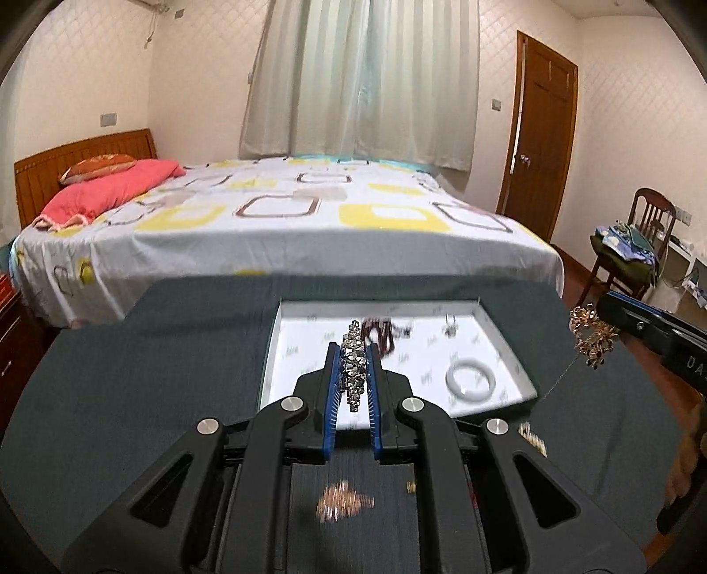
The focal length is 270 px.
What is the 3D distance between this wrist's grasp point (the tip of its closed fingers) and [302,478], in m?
0.172

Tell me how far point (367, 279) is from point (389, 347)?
202mm

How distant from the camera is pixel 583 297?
1.324 metres

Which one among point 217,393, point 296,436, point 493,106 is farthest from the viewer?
point 493,106

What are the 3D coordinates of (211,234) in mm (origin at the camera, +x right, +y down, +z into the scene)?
(-314, -112, 537)

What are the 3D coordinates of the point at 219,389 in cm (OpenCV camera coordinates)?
(-16.1, 12.6, 28.1)

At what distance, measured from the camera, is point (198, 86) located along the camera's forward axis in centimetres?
134.4

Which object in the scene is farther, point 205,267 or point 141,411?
point 205,267

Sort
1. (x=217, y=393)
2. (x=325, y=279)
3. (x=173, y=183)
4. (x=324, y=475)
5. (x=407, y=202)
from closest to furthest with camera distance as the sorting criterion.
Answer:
(x=324, y=475) → (x=217, y=393) → (x=325, y=279) → (x=407, y=202) → (x=173, y=183)

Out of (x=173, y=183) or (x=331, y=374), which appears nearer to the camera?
(x=331, y=374)

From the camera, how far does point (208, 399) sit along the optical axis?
0.266m

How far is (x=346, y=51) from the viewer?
1.310 meters

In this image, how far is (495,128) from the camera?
1.687 m

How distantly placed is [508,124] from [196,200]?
224.1 centimetres

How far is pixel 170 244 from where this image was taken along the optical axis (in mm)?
526

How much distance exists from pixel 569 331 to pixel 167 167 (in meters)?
1.809

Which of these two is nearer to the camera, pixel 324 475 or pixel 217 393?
pixel 324 475

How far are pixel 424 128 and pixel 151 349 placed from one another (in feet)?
6.309

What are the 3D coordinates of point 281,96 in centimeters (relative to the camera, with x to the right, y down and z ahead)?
(-48.2, -125.6, 145.8)

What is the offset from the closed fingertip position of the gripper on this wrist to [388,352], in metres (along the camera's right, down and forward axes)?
(0.047, 0.056, 0.229)

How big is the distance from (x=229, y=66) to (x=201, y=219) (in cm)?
163.8

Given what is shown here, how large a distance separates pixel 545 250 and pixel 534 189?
73.79 inches

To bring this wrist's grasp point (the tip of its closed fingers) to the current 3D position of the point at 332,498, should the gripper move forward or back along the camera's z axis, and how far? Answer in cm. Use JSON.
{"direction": "forward", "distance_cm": 5.8}

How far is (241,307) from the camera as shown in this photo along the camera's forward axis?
1.413ft

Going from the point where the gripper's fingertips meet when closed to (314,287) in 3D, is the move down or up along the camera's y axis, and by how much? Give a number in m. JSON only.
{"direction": "up", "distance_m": 0.030}

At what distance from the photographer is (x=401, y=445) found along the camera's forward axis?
0.061 m

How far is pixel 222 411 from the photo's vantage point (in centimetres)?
25.7
